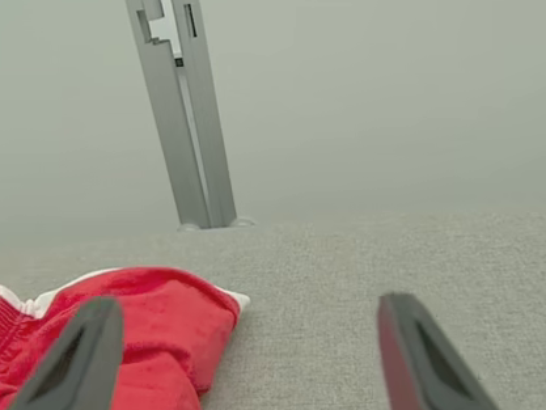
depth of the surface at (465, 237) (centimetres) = 43.7
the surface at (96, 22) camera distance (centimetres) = 74.1
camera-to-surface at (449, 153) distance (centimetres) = 76.6
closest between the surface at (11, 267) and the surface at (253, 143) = surface at (11, 267)
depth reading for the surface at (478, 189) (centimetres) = 77.8
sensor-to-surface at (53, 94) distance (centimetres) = 78.0
